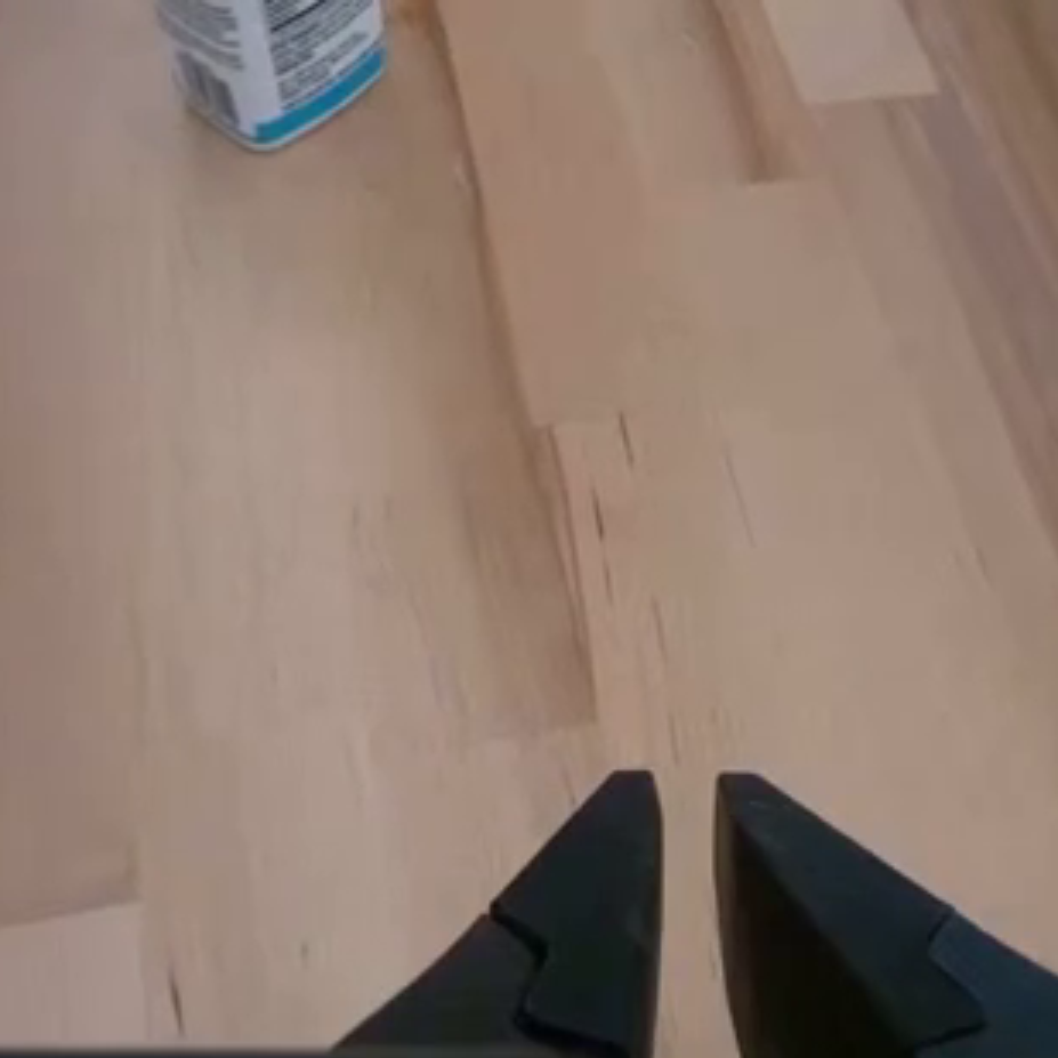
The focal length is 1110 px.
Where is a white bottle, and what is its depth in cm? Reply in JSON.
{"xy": [275, 56], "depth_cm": 26.4}
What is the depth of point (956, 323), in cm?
27.9
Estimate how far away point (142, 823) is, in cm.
21.4
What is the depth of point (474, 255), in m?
0.28
